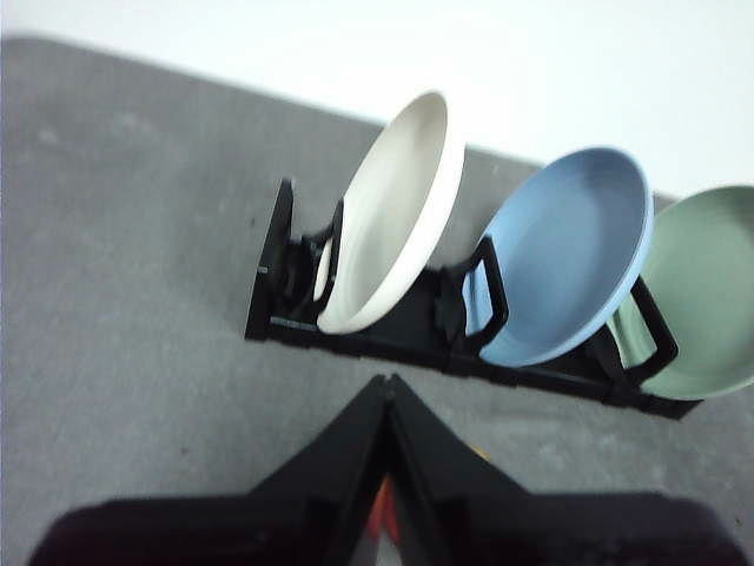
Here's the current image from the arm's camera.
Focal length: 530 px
the blue plate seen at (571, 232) L/R of the jaws = Right
forward reach from the fingertips to the blue plate = 336 mm
